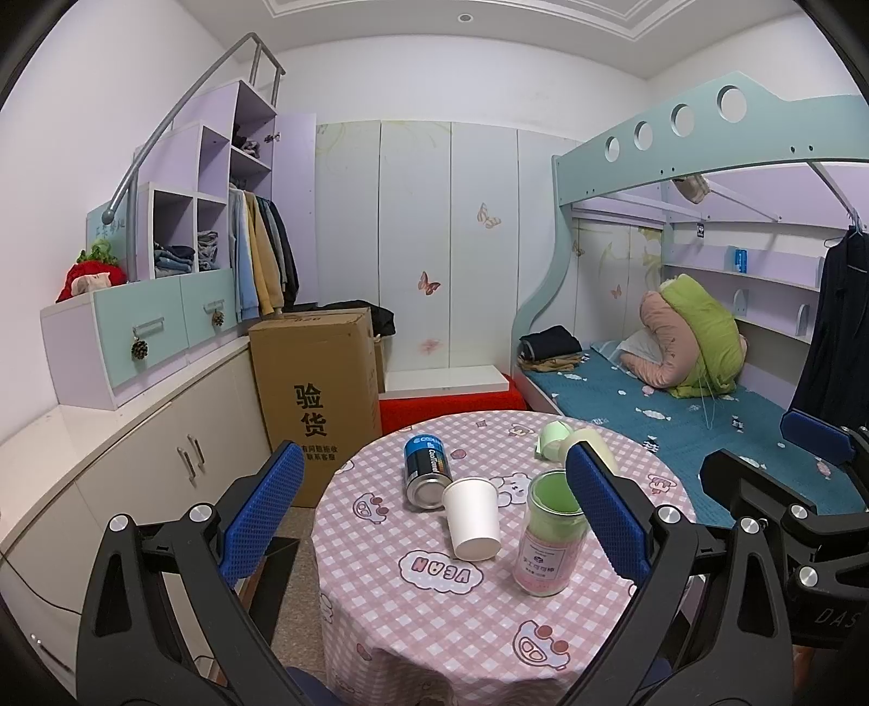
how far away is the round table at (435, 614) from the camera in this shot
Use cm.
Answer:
25.9 cm
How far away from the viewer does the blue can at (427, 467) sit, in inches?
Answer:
16.7 in
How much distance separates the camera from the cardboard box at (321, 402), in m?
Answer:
1.183 m
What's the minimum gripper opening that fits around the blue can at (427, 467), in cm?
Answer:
6.1 cm
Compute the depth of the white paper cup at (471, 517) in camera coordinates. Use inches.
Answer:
13.3 in
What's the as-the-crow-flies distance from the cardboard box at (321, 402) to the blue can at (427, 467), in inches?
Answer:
34.0 in
